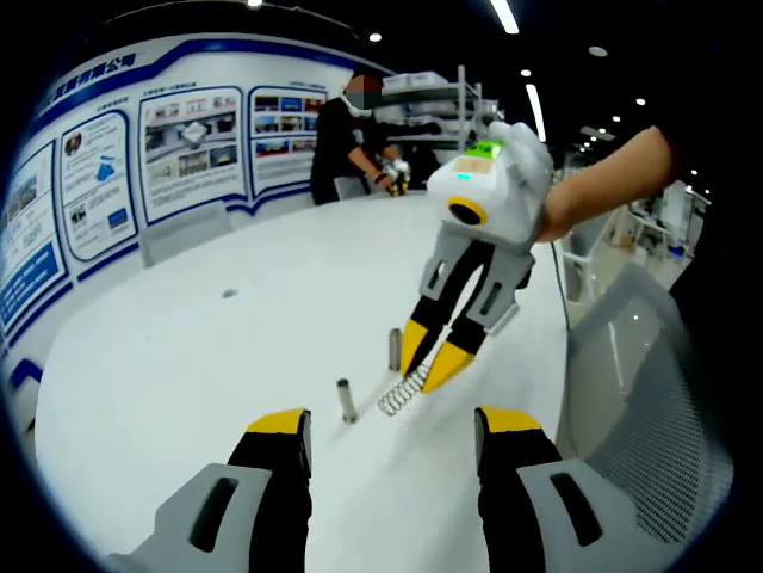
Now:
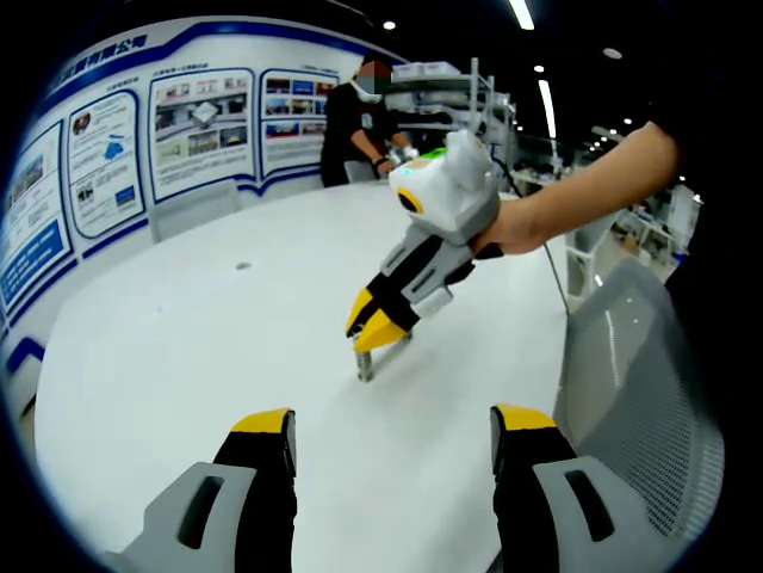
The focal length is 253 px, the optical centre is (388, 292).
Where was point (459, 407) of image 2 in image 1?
[458, 436]
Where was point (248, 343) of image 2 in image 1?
[239, 374]
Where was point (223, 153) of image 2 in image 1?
[214, 173]
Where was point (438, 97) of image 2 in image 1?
[426, 107]
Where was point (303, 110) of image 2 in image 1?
[292, 127]
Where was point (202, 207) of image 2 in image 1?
[193, 229]
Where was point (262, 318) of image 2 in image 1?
[253, 347]
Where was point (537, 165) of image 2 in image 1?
hidden
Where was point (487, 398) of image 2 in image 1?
hidden
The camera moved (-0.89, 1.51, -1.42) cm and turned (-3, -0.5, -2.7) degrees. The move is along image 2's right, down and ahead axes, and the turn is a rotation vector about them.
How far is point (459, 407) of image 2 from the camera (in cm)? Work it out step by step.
In image 1: (458, 436)
Lens distortion: too large to triangulate
Depth by eye ≈ 23.8 cm
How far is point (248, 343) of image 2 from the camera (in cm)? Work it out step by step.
In image 1: (239, 374)
Lens distortion: too large to triangulate
Depth by eye ≈ 30.1 cm
